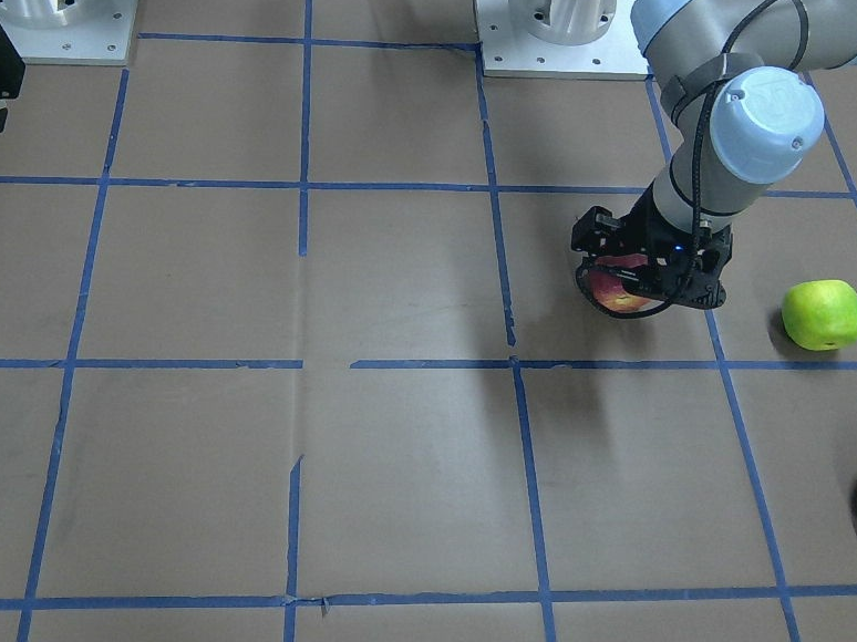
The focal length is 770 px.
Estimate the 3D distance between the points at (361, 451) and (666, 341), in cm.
37.4
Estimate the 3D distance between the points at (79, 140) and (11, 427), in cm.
37.7
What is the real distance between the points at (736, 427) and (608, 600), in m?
0.24
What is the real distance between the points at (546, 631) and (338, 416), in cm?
28.8
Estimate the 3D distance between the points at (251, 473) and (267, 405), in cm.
7.3
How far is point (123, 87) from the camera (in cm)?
103.6
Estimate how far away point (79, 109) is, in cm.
101.6
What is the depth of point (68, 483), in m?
0.78
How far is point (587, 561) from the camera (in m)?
0.77
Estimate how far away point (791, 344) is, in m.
0.89
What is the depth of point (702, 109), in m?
0.60
